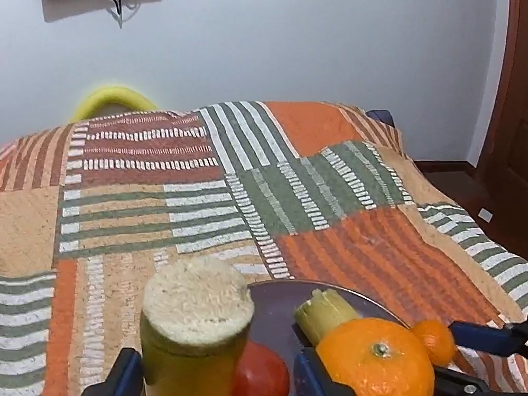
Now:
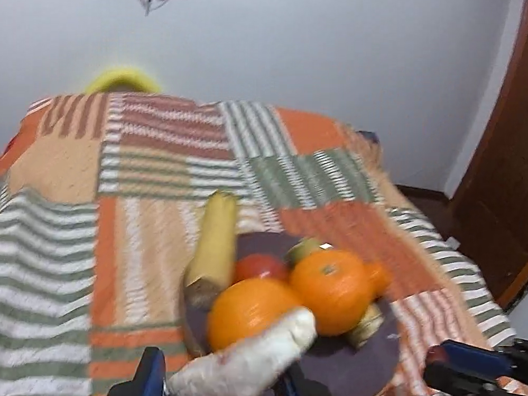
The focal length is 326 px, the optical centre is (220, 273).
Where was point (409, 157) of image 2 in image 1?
[426, 131]
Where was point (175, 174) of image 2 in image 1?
[149, 212]
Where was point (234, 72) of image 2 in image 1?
[226, 71]
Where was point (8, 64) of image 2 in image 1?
out of view
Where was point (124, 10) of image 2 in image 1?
[96, 27]
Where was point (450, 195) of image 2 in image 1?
[473, 164]
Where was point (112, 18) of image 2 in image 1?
[84, 38]
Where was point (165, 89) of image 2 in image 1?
[155, 102]
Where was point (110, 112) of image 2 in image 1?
[71, 148]
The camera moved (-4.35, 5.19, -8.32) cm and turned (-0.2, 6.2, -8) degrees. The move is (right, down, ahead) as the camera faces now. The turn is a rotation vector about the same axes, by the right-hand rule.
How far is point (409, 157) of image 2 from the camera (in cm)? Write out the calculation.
Match in image 1: (426, 131)
Lens distortion: too large to triangulate
Depth ≈ 161.7 cm
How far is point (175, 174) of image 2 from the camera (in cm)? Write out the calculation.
Match in image 1: (149, 212)
Lens distortion: small
Corrected for the turn = (149, 212) rotated by (0.2, -6.2, 8) degrees = (121, 197)
Parallax in x = 121 − 175 = -54 px
Pixels from centre = 121 − 220 = -99 px
Depth = (focal length × move right − pixels from centre × move ahead) / parallax = (326 × (-4.35) − (-99) × (-8.32)) / (-54) = (-1418.1 − 823.68) / (-54) = -2241.78 / (-54) = 41.5 cm
